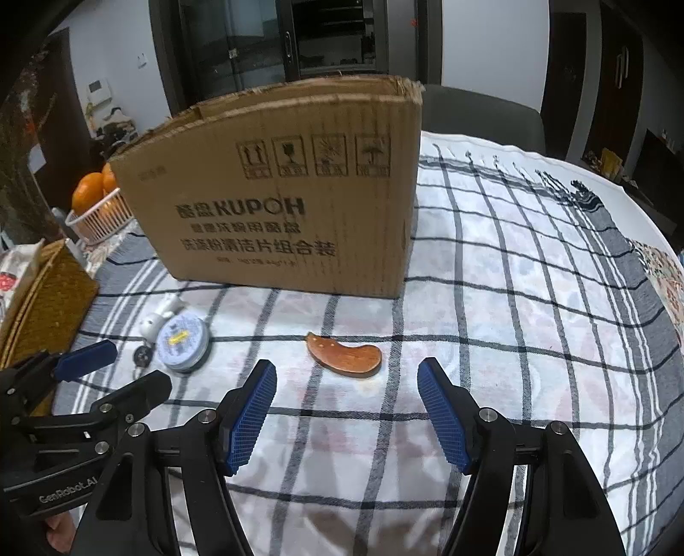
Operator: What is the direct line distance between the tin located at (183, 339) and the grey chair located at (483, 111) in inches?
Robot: Roughly 28.0 inches.
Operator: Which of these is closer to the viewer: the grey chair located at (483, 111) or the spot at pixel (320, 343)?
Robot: The spot at pixel (320, 343).
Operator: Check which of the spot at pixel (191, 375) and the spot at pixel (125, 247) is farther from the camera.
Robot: The spot at pixel (125, 247).
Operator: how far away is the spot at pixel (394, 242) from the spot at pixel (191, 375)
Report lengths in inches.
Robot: Roughly 7.1 inches.
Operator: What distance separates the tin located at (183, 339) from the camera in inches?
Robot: Roughly 6.9 inches.
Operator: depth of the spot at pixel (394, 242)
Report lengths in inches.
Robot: Roughly 6.2 inches.
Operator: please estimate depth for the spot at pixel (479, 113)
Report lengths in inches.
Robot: Roughly 18.0 inches.
